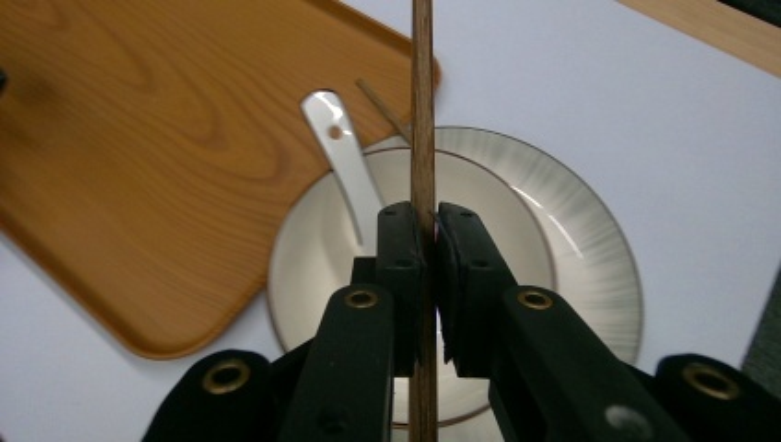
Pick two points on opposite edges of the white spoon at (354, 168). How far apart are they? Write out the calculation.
True size ~ 1.4 cm
Edge pixels: (336, 176), (365, 164)
Size in the image = sqrt((365 - 336)**2 + (176 - 164)**2) = 31 px
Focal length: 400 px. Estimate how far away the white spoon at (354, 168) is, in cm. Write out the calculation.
Depth = focal length * true size / size in the image = 400 * 1.4 / 31 = 18.1 cm
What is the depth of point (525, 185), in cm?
23.8
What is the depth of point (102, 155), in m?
0.260
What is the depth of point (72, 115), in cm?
27.2
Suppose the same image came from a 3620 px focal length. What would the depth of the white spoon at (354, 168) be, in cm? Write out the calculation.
Depth = focal length * true size / size in the image = 3620 * 1.4 / 31 = 163.5 cm
